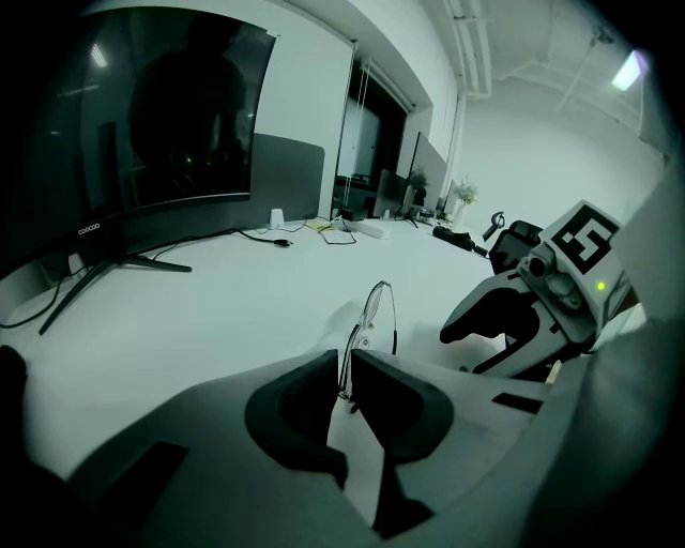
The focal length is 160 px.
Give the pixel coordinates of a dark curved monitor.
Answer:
(139, 117)

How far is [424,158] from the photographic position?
713mm

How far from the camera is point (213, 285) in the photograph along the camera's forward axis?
0.207 m

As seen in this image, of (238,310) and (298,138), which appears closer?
(238,310)

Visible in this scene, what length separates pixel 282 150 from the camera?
0.359 meters

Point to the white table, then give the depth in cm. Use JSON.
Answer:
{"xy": [213, 310], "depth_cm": 17.0}

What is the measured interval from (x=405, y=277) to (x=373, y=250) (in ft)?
0.433

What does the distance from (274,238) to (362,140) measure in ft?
4.263

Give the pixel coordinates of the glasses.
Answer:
(374,303)

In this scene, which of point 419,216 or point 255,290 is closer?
point 255,290

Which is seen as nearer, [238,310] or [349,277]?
[238,310]

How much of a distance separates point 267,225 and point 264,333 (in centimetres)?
38.2

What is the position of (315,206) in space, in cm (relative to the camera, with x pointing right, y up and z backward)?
(-10.3, 23.9, -54.0)

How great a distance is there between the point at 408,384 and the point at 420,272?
335 millimetres

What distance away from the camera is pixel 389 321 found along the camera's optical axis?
20.9 centimetres

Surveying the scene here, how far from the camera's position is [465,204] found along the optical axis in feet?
3.098

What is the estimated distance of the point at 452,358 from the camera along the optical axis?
16.5cm

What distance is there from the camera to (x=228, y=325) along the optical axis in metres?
0.159

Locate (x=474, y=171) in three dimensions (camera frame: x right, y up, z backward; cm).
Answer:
(198.4, 155.5, -181.9)

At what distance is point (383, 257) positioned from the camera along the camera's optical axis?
1.308 feet
